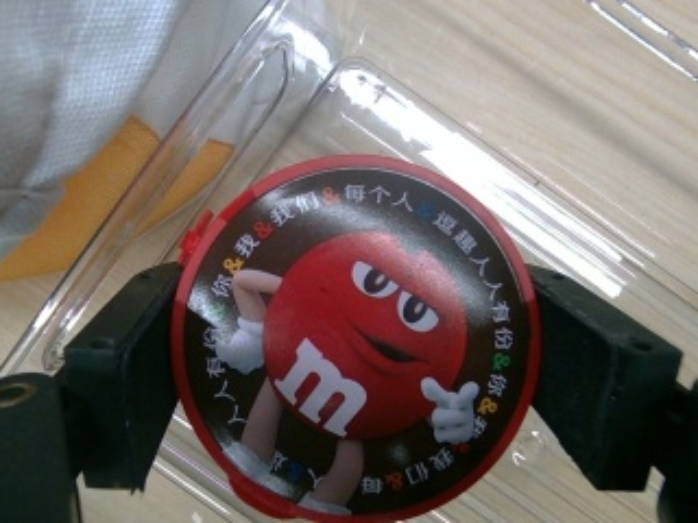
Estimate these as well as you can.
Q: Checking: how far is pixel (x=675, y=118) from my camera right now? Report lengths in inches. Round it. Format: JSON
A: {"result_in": 7}
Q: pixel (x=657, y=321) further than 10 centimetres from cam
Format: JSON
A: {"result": true}
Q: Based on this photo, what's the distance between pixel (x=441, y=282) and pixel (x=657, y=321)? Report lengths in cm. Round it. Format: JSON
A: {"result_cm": 14}
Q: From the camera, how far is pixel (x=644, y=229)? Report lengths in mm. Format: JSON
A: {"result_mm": 174}
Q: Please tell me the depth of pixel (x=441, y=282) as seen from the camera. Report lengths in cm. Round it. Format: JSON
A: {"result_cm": 7}
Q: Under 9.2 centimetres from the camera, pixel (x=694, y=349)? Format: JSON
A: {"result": false}
